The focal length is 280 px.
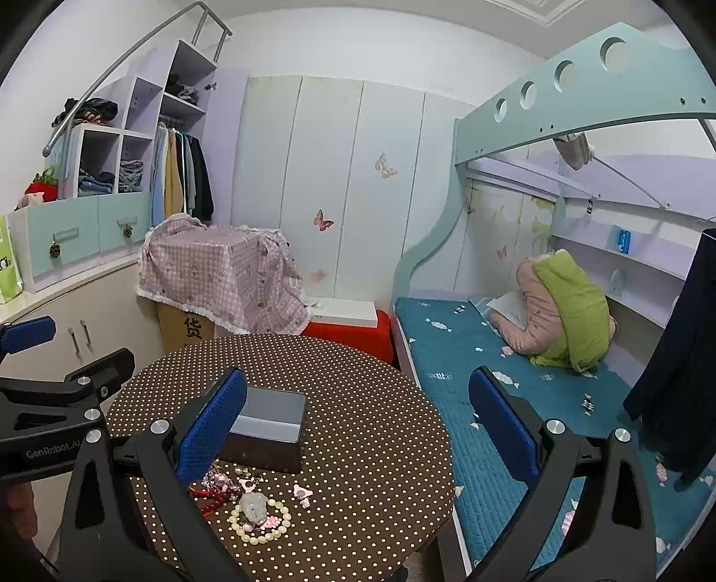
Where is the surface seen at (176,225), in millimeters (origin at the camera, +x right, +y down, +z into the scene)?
(-936, -343, 1179)

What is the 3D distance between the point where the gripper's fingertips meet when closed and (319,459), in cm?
27.7

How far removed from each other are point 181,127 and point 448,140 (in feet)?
5.722

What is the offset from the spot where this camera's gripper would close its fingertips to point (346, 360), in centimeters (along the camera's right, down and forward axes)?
(-2.6, 10.9, 44.6)

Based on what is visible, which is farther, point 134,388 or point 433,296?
point 433,296

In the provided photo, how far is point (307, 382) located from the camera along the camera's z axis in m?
0.489

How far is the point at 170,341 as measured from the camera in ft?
3.742

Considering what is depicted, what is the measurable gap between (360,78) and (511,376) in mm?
1867

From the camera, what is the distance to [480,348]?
4.106 ft

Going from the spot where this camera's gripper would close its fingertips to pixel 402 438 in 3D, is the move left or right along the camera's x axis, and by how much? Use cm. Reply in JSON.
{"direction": "right", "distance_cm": 6.6}

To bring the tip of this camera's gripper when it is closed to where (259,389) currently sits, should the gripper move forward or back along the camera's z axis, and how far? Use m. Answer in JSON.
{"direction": "forward", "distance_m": 0.222}

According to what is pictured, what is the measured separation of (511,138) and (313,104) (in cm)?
119.9

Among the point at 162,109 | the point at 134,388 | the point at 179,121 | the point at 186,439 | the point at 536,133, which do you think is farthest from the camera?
the point at 179,121

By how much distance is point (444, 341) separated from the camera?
128.8 cm

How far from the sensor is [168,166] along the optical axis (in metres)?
1.055

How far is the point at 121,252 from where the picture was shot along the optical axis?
0.895 meters

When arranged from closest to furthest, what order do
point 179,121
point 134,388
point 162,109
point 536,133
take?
point 134,388, point 536,133, point 162,109, point 179,121

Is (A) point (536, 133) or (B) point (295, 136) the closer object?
(A) point (536, 133)

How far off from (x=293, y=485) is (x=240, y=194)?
172.3cm

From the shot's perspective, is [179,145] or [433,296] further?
[433,296]

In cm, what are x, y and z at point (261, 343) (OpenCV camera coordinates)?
(-22.0, 11.7, 59.9)

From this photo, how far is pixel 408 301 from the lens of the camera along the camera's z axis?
68.31 inches

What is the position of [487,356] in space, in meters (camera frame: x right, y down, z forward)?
(0.613, 0.303, 1.174)

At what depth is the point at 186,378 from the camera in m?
0.430

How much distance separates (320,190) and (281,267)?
549 millimetres

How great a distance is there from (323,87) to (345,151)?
48.4 centimetres

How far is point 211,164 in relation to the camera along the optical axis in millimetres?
1450
